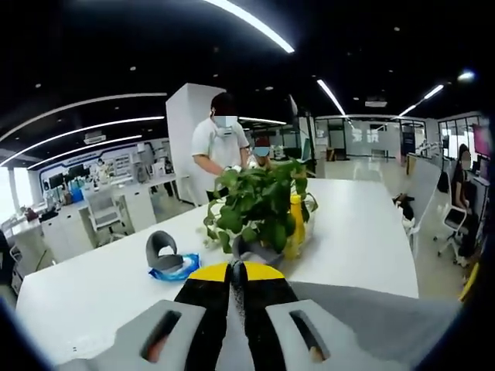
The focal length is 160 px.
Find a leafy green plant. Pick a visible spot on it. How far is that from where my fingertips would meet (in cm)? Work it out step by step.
Where the fingertips would meet: pixel (238, 251), depth ≈ 12.4 cm
Leafy green plant: pixel (255, 209), depth ≈ 44.7 cm
Ahead = object depth - fingertip depth = 44.7 - 12.4 = 32.3 cm
Right of the fingertips ≈ 4.0 cm
Down from the fingertips ≈ 0.7 cm
Straight-line distance = sqrt(ahead^2 + right^2 + down^2) = sqrt(32.3^2 + 4.0^2 + 0.7^2) = 32.6 cm
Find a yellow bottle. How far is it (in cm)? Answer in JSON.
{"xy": [291, 251], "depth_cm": 46.3}
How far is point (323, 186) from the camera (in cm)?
120.1
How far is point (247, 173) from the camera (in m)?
0.55
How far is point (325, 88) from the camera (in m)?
3.41
